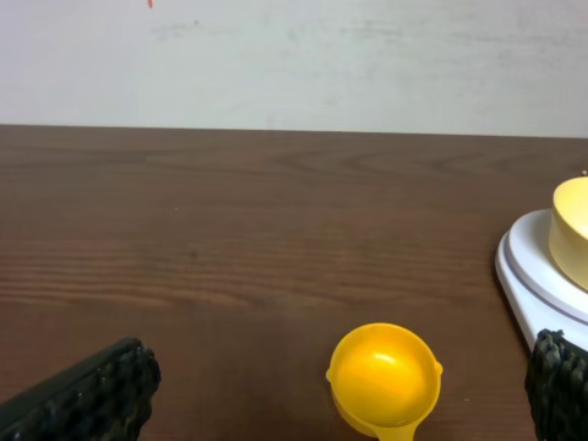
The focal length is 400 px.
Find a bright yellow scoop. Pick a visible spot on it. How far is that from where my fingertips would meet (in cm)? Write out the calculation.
Where the fingertips would meet: at (341, 361), depth ~ 9.5 cm
Bright yellow scoop: at (386, 369), depth ~ 25.7 cm
Forward = object depth - fingertip depth = 25.7 - 9.5 = 16.2 cm
Right of the fingertips ~ 2.8 cm
Down from the fingertips ~ 6.2 cm
Straight-line distance = sqrt(forward**2 + right**2 + down**2) = sqrt(16.2**2 + 2.8**2 + 6.2**2) = 17.6 cm
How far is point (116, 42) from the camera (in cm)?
51.5
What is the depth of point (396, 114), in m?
0.595
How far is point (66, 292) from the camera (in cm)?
31.1
